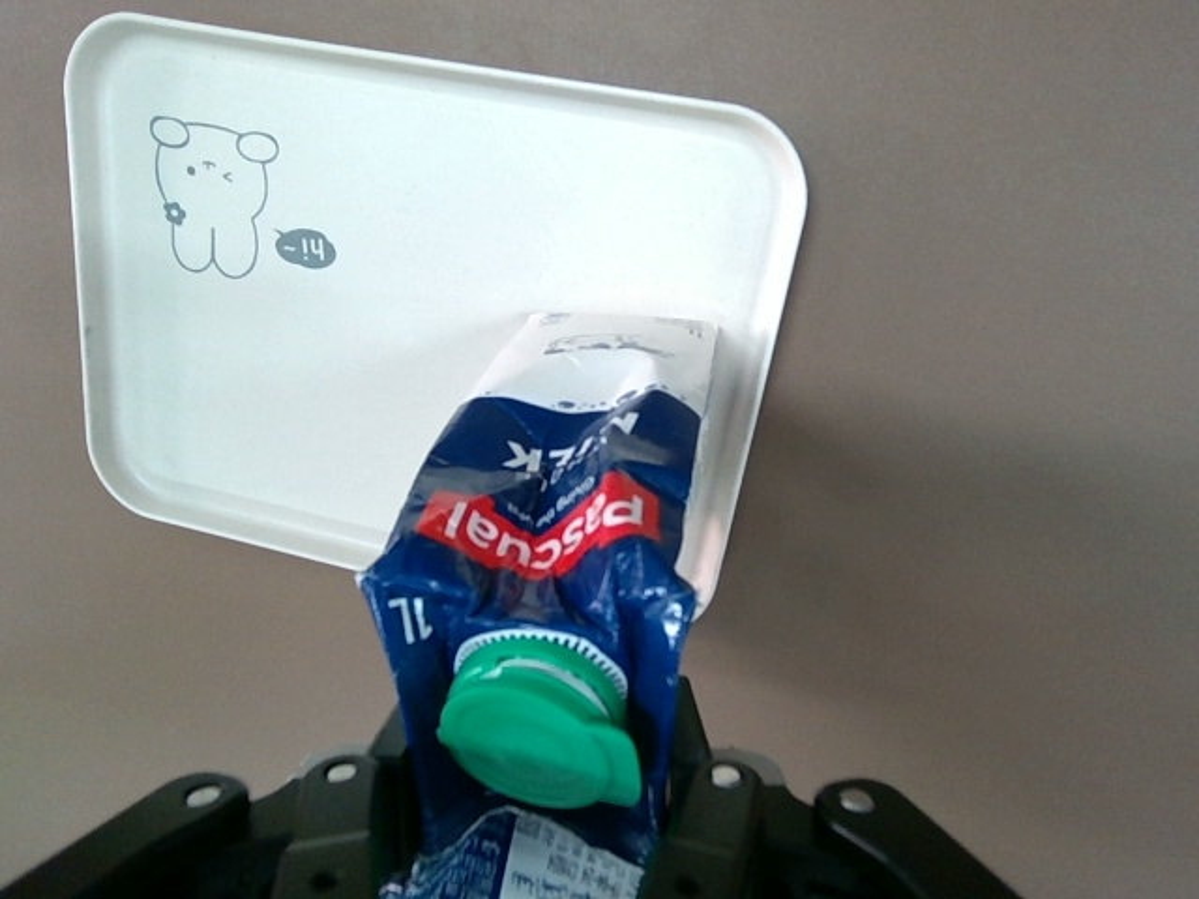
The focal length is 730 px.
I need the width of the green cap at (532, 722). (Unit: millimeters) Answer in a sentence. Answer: The estimated width of the green cap at (532, 722) is 29 millimeters.
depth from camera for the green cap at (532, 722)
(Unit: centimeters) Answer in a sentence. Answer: The distance between the lens and the green cap at (532, 722) is 11.1 centimeters.
